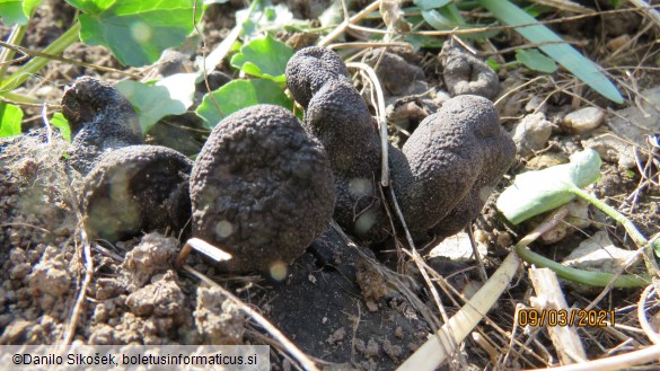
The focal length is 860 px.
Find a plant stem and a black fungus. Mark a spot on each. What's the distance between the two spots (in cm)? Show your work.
Plant stem: at (570, 271), depth ≈ 18.2 cm
Black fungus: at (418, 169), depth ≈ 17.3 cm
Difference across the image ≈ 3.9 cm
Depth difference = 18.2 - 17.3 = 0.9 cm
Total distance = √(difference across the image² + depth difference²) = √(3.9² + 0.9²) = 4.0 cm
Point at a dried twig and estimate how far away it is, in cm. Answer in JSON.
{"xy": [380, 118], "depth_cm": 18.9}
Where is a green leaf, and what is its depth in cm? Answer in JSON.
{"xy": [548, 187], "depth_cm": 18.8}
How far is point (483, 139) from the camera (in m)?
0.177
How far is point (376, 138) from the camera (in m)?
0.179
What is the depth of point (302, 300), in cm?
16.4
